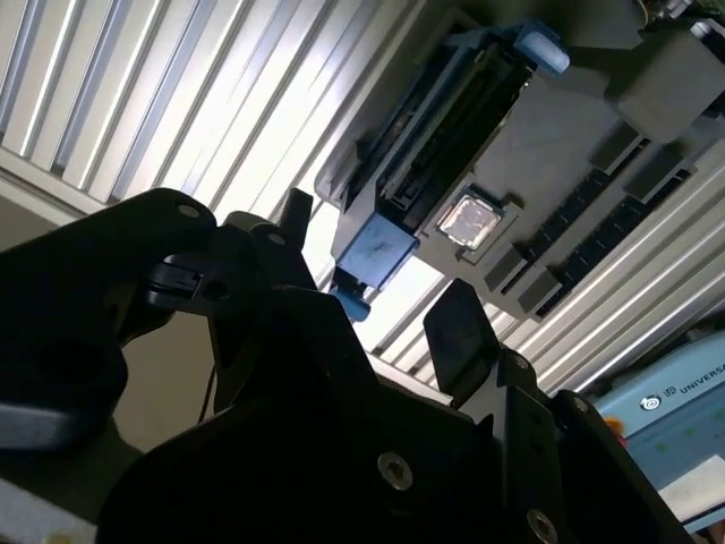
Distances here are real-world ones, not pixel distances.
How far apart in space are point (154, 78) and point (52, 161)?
9.8 cm

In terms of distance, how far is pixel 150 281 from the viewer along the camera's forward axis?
8.9cm

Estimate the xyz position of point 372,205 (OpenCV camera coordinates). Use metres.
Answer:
(0.004, -0.025, 0.169)

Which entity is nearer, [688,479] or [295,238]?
[295,238]

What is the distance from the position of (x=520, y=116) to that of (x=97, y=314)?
28.4cm

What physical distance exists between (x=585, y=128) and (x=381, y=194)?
0.199 m

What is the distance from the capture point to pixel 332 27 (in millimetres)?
269

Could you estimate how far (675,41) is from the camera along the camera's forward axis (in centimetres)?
14.9

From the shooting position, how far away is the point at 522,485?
0.072m

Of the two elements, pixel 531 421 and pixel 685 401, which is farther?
pixel 685 401

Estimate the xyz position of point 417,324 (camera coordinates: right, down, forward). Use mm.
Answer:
(47, 45, 376)

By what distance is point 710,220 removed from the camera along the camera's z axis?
0.333 metres

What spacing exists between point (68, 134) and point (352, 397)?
319 millimetres

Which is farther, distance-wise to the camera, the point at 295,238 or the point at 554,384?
the point at 554,384

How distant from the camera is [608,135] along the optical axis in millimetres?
293

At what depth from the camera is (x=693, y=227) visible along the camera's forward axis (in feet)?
1.101

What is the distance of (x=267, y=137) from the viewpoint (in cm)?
30.0

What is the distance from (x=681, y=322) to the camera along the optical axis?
379 millimetres

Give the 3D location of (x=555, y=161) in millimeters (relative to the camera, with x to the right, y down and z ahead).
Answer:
(132, -75, 302)

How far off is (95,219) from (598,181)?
30.0cm

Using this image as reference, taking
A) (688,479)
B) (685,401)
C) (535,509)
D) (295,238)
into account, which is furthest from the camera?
(688,479)

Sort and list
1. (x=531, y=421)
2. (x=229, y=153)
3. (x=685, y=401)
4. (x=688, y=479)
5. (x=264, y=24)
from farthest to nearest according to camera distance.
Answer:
(x=688, y=479), (x=685, y=401), (x=229, y=153), (x=264, y=24), (x=531, y=421)

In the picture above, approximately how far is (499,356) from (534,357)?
0.302m
